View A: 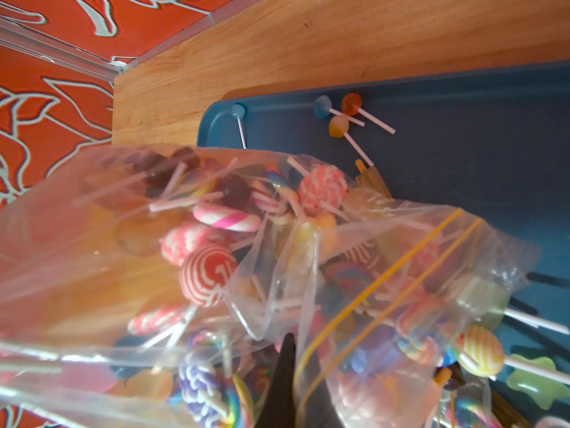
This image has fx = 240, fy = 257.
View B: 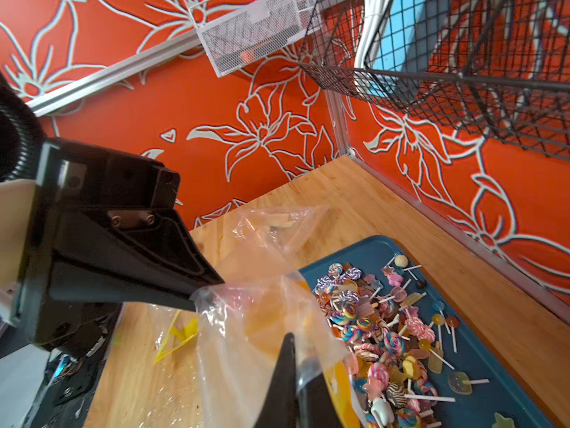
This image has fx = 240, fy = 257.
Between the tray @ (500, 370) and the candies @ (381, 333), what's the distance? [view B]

about 5 inches

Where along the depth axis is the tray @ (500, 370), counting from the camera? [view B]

about 11 inches

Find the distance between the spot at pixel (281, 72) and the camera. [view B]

about 27 inches

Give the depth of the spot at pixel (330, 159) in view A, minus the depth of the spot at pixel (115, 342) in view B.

-14 inches

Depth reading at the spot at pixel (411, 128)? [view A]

about 6 inches

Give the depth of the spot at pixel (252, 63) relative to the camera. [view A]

about 10 inches

